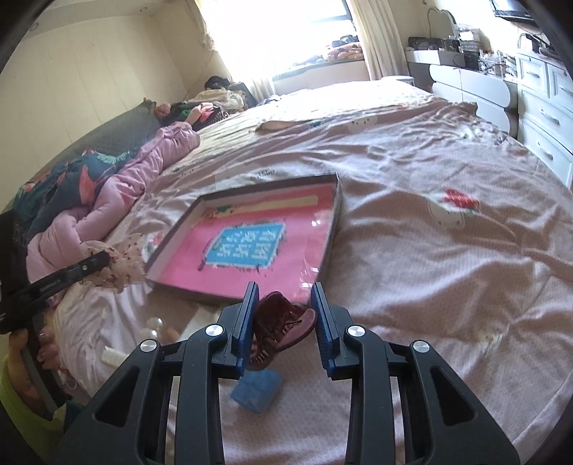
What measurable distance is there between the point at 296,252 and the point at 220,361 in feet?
0.745

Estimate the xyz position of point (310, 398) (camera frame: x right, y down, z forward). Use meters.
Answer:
(0.022, 0.139, 0.148)

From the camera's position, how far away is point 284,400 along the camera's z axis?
15.4 cm

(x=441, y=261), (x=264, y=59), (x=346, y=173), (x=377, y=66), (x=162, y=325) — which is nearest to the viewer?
(x=441, y=261)

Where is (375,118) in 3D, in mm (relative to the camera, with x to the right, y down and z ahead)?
(254, -326, 514)

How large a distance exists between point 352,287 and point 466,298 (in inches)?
4.76

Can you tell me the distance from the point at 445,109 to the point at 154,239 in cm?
87.7

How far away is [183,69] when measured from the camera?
2168 mm

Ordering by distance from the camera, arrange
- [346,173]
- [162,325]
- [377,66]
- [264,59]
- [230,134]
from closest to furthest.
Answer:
[162,325], [346,173], [230,134], [377,66], [264,59]

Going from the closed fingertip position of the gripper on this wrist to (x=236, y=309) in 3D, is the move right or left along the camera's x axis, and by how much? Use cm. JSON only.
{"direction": "left", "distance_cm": 2.3}

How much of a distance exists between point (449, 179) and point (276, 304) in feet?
1.082

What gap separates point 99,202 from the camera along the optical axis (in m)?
0.669

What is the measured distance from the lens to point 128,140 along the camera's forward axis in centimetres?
145.1

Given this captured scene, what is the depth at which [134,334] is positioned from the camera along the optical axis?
25.4 cm

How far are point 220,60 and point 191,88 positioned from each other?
585 mm

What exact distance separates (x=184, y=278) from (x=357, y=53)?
285.7 cm

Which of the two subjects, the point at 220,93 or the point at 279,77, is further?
the point at 279,77

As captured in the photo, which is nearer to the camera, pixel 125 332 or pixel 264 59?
pixel 125 332

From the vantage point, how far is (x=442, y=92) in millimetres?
1225

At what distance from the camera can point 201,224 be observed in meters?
0.431

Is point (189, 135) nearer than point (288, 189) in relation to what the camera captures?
No

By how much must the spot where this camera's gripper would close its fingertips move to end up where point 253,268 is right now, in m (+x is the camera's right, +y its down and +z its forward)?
(-0.042, 0.008, 0.161)

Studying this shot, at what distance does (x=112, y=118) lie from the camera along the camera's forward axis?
142.5 cm

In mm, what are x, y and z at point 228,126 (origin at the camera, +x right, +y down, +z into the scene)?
(-374, -729, 1314)

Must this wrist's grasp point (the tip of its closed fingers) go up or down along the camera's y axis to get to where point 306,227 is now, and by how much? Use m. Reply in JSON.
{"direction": "up", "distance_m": 0.047}

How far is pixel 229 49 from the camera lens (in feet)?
6.391

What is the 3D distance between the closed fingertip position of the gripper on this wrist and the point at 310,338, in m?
0.091
